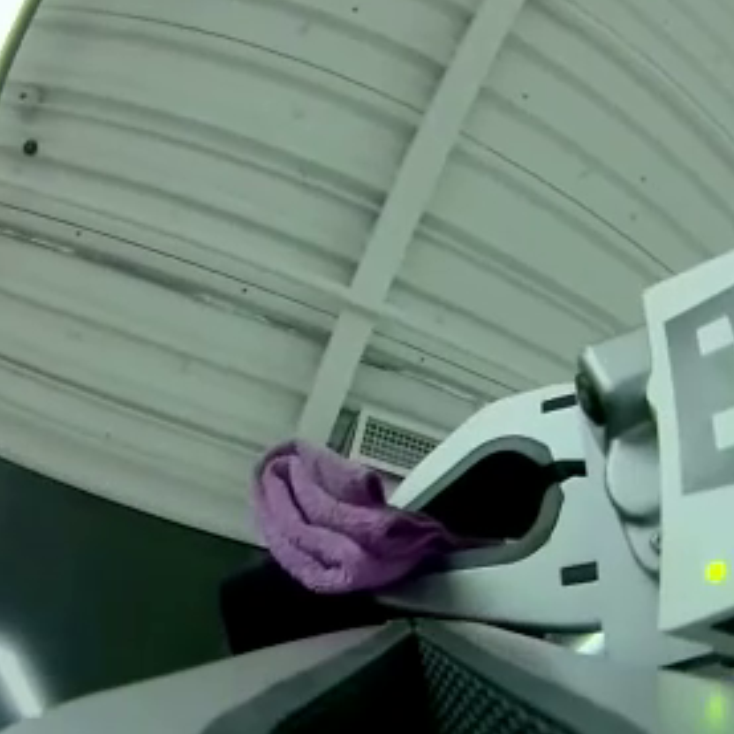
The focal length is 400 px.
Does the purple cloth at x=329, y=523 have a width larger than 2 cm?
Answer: yep
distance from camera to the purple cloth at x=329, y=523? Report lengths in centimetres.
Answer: 12.9 cm
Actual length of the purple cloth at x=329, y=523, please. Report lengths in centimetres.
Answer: 6.9 cm
